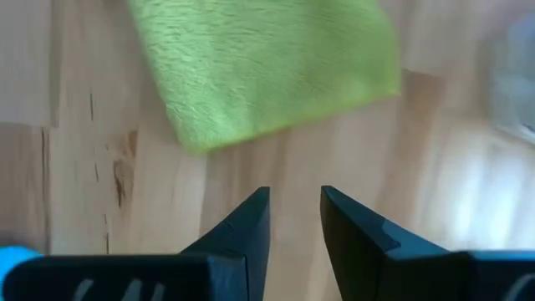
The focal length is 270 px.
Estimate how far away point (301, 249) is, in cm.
20.4
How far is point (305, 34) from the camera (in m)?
0.180
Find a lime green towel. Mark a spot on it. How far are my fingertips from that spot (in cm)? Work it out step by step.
Where the fingertips would meet: pixel (297, 198), depth ~ 10.9 cm
Lime green towel: pixel (264, 63), depth ~ 17.8 cm
Ahead = object depth - fingertip depth = 17.8 - 10.9 = 6.9 cm
Right of the fingertips ~ -1.5 cm
Down from the fingertips ~ -7.6 cm
Straight-line distance = sqrt(ahead**2 + right**2 + down**2) = sqrt(6.9**2 + (-1.5)**2 + (-7.6)**2) = 10.4 cm
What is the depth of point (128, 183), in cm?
17.3
